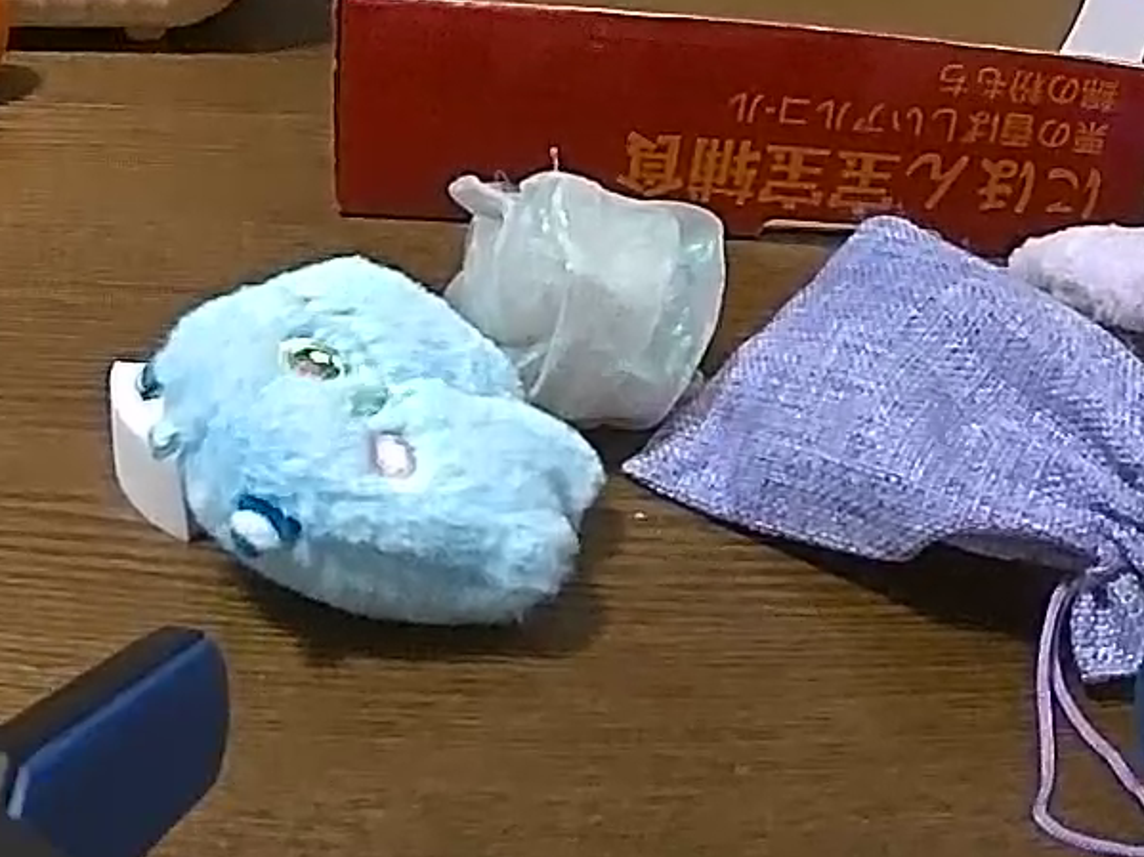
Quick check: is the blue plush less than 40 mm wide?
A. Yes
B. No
B.

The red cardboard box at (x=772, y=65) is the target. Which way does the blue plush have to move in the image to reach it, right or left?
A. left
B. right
B.

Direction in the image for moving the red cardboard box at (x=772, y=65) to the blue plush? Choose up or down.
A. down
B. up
A.

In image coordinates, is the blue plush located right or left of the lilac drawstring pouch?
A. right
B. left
B.

